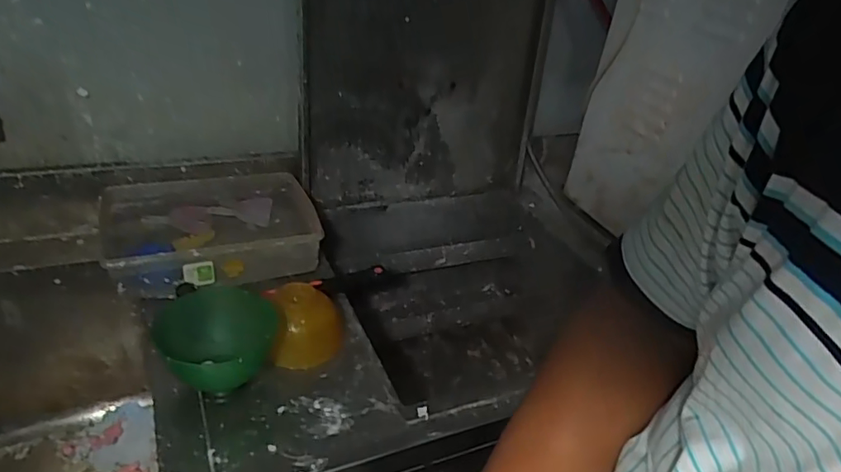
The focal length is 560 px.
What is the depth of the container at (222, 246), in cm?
79.8
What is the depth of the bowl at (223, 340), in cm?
59.8
